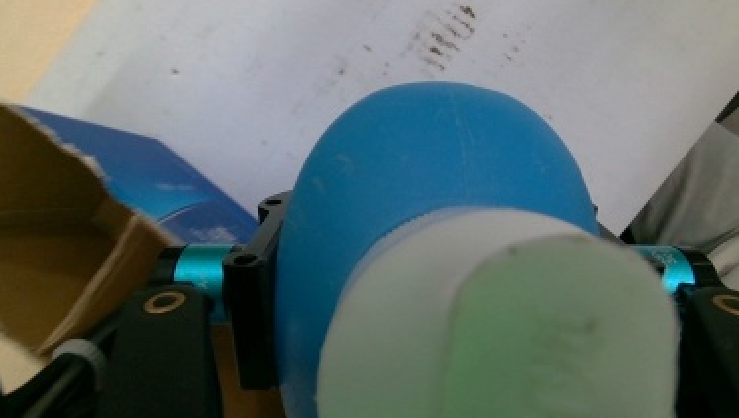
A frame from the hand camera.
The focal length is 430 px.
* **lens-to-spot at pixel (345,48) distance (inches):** 15.3
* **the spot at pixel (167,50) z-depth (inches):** 15.4
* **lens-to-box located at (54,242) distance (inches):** 13.1
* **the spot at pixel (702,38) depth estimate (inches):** 14.9
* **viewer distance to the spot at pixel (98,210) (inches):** 15.5
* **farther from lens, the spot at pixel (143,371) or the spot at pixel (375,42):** spot at pixel (375,42)
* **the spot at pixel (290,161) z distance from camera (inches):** 15.6
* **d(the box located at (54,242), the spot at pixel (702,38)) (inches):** 22.6
